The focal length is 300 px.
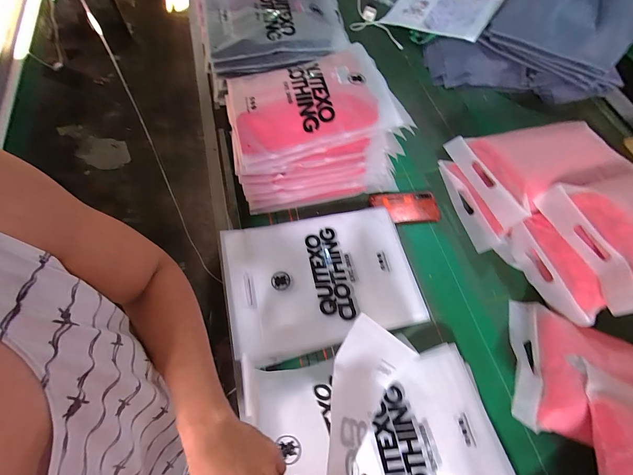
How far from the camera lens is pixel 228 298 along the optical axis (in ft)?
1.85

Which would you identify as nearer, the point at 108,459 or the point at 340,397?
the point at 108,459

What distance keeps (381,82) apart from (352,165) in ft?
0.59

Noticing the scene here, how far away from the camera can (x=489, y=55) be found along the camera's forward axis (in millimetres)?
849

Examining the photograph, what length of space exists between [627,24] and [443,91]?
0.45m

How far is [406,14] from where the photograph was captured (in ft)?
3.23

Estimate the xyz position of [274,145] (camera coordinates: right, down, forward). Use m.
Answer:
(-0.084, -0.183, 0.592)

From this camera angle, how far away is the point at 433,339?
1.908ft

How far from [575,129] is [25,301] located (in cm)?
92.3

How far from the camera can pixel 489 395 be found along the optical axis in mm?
578

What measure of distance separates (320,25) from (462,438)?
851 mm

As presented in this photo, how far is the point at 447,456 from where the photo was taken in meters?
0.47

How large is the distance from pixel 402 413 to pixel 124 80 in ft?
7.35

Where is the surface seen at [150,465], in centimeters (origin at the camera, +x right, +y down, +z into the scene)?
(-20.7, 28.5, 37.4)

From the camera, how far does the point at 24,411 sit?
197 millimetres

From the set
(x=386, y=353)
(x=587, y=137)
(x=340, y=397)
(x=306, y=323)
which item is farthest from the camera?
(x=587, y=137)

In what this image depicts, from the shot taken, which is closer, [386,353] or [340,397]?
[340,397]

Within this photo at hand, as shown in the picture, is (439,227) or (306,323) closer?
(306,323)

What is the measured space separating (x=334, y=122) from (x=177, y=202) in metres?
1.44

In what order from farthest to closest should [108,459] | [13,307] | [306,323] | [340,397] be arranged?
[306,323] > [340,397] > [108,459] > [13,307]

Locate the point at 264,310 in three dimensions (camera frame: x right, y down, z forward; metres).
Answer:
(-0.098, 0.139, 0.567)

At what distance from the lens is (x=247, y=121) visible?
0.58 metres

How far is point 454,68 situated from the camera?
2.890 feet
